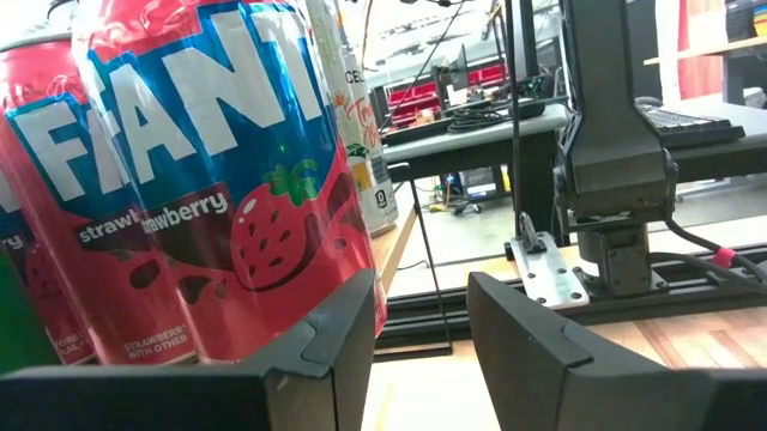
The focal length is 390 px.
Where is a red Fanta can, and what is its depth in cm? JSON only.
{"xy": [206, 85], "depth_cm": 11.3}
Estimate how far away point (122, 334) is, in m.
0.143
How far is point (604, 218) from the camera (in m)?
0.329
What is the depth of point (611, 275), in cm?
33.9
